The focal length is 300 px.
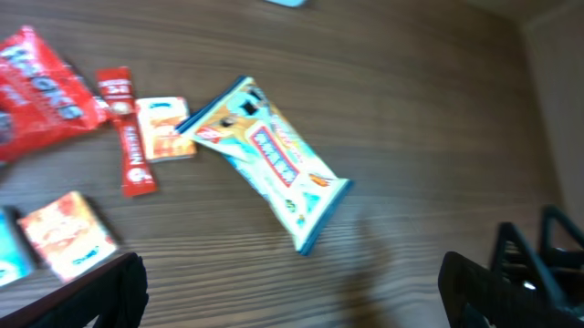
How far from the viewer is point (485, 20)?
759 mm

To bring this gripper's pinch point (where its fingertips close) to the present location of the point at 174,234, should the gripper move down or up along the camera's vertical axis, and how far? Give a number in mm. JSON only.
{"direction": "down", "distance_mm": 50}

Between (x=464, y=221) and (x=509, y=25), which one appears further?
(x=509, y=25)

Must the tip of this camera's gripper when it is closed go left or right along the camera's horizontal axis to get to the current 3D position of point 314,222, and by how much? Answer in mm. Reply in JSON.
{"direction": "right", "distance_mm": 29}

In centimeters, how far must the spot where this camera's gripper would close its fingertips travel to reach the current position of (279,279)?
32.3

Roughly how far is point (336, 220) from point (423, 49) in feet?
1.41

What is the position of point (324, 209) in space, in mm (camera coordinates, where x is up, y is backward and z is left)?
(-60, -402, -43)

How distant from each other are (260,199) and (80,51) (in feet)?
0.93

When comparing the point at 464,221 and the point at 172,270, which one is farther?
the point at 464,221

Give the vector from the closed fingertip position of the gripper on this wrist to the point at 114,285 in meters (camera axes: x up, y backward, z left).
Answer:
(0.001, 0.015, 0.048)

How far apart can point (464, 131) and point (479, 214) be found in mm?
175

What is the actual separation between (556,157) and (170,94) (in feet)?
3.06

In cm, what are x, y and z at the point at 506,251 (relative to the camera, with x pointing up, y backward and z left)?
(-9.7, -32.5, -23.7)

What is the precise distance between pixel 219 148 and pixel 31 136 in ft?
0.59

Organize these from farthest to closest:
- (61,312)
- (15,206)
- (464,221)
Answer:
1. (464,221)
2. (15,206)
3. (61,312)

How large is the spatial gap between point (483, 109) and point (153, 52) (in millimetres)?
684

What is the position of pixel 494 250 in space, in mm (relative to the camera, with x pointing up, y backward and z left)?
(-97, -331, -227)

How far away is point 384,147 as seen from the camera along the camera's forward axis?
1.710ft

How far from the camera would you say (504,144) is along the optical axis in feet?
2.24

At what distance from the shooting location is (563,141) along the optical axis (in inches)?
29.67

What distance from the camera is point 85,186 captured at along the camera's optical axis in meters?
0.32

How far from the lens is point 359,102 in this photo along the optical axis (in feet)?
1.70

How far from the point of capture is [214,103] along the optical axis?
0.39 meters

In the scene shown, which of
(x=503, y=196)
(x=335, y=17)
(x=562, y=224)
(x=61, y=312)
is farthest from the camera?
(x=503, y=196)

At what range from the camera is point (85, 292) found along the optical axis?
0.07 meters

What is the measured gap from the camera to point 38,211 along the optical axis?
28.0cm

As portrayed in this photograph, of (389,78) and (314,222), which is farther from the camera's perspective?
(389,78)
